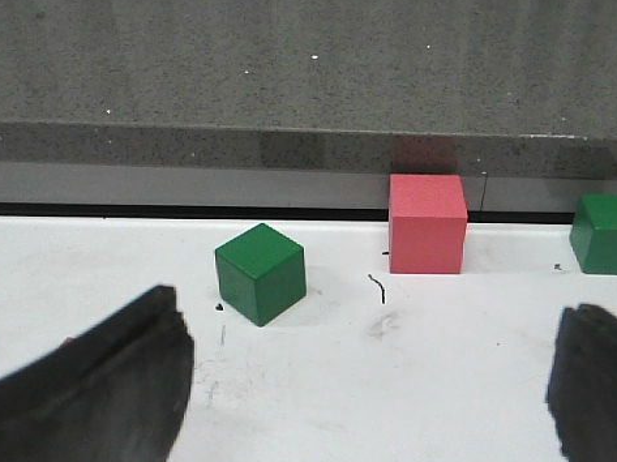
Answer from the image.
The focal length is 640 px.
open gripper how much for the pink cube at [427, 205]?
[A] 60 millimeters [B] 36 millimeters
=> [A]
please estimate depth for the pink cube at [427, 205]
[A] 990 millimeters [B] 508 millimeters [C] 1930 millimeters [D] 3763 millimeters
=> [B]
